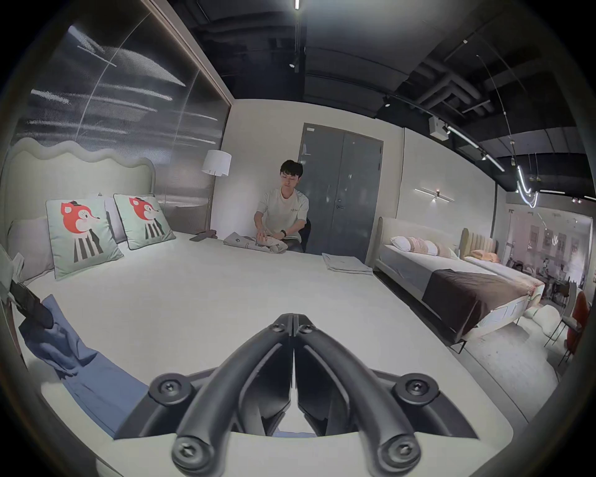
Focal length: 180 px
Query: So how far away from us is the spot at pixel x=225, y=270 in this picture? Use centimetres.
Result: 77.3
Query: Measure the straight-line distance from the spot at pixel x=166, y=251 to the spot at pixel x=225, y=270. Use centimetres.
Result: 43.4
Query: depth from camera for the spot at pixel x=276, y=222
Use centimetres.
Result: 159.7
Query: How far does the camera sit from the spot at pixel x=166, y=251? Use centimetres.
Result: 83.9
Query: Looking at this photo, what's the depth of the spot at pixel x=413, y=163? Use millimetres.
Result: 2653
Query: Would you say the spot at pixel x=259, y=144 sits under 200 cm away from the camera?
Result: No.
